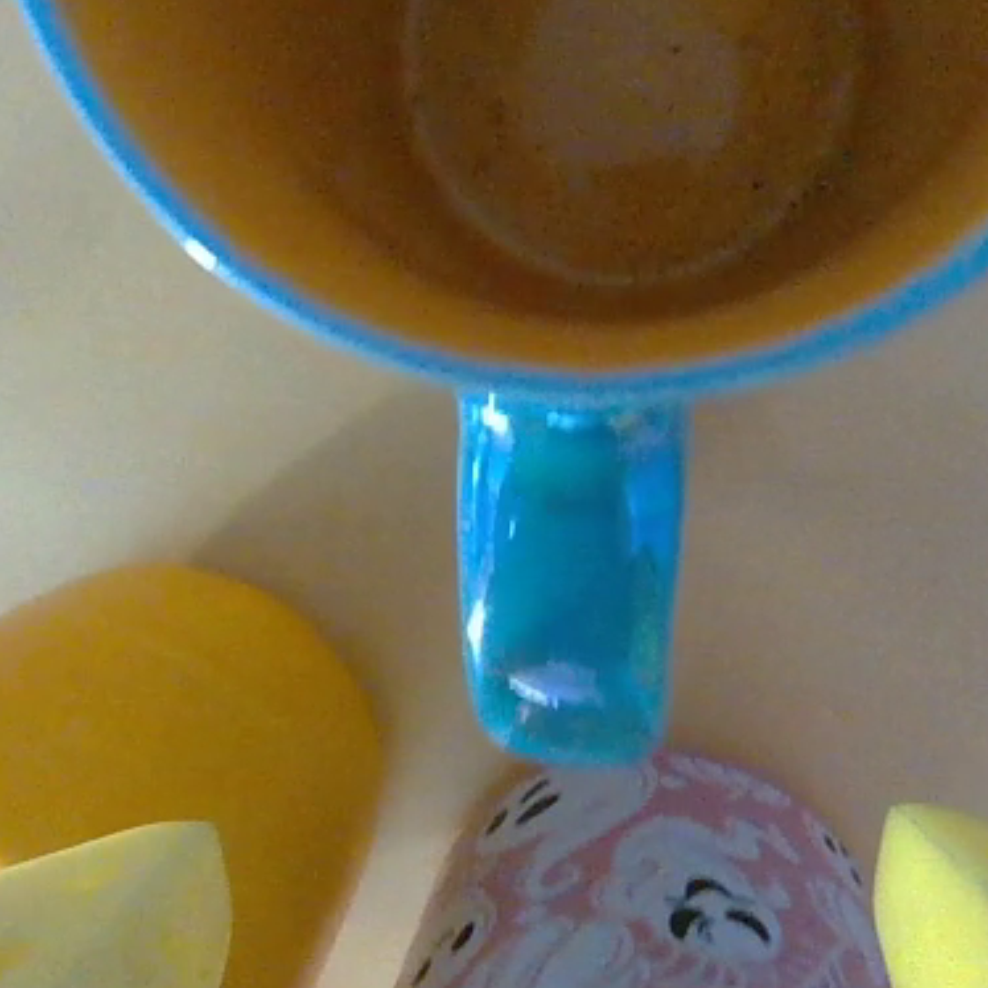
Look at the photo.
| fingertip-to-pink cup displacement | Right: 0.012 m, down: 0.038 m, forward: 0.022 m |
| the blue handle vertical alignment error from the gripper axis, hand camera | Up: 0.028 m |
